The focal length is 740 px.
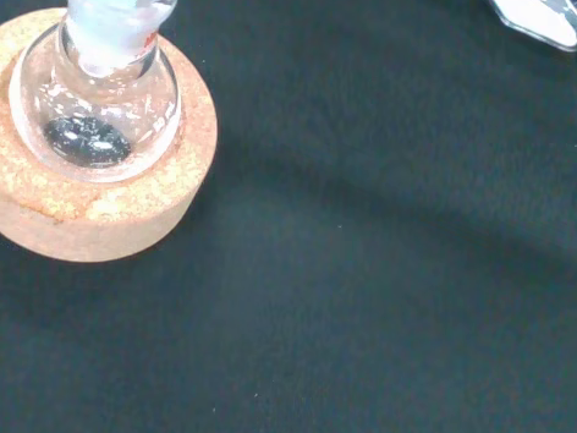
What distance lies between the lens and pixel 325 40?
317mm

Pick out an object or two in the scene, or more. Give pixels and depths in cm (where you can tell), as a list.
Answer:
- cork ring (84, 208)
- flask (97, 105): 21.1 cm

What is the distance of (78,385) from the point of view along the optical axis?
219 mm

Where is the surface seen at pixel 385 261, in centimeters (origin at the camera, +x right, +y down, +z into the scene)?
(3.6, 1.7, 28.0)

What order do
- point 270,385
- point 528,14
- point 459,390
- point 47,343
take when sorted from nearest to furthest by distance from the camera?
point 47,343, point 270,385, point 459,390, point 528,14

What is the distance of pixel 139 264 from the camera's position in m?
0.242

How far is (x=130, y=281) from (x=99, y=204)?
0.035 metres

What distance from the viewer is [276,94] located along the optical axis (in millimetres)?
294

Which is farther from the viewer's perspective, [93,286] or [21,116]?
[93,286]

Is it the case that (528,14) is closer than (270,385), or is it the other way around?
(270,385)

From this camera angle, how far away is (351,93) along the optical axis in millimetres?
309

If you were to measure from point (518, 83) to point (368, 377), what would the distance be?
0.556 feet

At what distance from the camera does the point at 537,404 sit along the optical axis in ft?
0.911

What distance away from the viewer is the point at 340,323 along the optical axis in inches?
10.28

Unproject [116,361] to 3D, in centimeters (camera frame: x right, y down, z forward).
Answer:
(-5.2, 4.4, 22.6)

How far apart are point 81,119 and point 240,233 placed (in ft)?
0.240

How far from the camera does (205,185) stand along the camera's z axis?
0.868ft

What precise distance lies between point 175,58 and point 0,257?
0.277 ft
